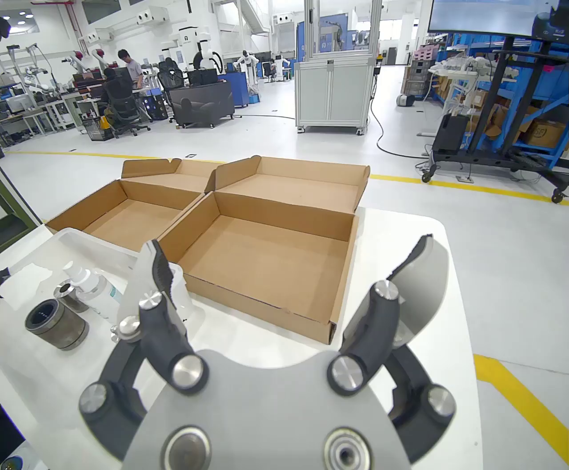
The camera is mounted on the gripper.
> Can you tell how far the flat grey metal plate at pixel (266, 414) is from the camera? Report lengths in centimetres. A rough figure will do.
Roughly 5 cm
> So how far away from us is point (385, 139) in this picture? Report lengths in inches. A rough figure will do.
Roughly 96 in
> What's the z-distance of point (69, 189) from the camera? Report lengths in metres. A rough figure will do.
Roughly 2.20 m
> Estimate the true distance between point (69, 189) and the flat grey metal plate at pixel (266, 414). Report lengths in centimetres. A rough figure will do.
Roughly 312 cm
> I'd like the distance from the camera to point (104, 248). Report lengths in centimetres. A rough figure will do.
Roughly 35 cm
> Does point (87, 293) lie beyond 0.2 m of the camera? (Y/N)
Y
